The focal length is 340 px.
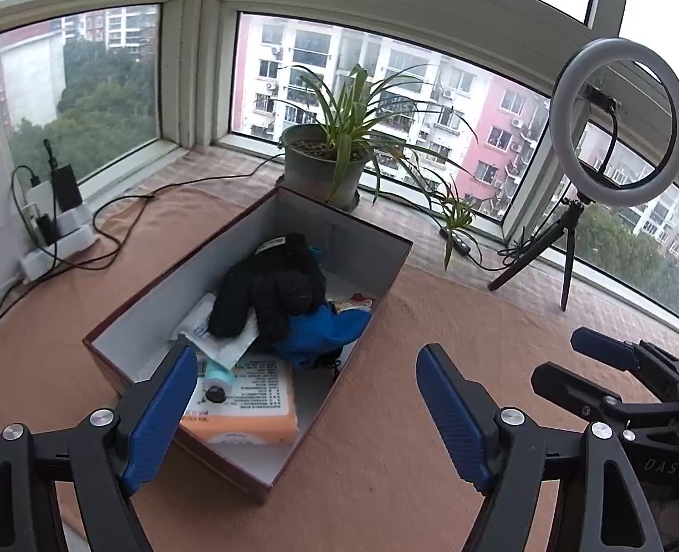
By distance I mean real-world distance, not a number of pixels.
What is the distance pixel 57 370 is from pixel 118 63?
1.682 ft

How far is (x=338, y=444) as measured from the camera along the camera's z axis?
1.021 ft

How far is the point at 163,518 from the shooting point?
21.4 cm

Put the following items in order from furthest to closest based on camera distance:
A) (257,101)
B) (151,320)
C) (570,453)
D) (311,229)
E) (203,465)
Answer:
(257,101) > (311,229) > (151,320) > (203,465) > (570,453)

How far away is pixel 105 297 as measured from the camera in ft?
1.169

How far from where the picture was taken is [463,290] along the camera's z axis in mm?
515

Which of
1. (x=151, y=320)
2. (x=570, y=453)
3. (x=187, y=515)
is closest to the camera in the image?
(x=570, y=453)

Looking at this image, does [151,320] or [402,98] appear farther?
[402,98]

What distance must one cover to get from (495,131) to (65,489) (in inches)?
31.58

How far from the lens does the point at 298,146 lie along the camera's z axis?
22.05 inches

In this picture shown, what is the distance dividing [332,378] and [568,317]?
472mm

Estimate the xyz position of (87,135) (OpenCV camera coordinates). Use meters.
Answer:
(-0.435, -0.241, 0.438)

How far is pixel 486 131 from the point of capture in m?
0.555

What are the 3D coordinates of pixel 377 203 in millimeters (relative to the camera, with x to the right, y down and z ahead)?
(74, -140, 649)

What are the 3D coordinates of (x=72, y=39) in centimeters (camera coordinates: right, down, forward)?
(-40.0, -35.8, 30.2)

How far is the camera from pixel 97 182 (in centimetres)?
47.7

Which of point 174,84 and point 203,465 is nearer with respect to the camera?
point 203,465

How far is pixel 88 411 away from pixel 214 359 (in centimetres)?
16.2

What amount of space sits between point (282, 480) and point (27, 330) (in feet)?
1.142

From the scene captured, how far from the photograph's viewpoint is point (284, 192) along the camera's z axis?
1.402 feet

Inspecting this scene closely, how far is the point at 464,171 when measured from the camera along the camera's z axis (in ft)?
1.838

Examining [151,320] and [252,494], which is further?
[151,320]

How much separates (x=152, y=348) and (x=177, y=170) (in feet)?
1.374
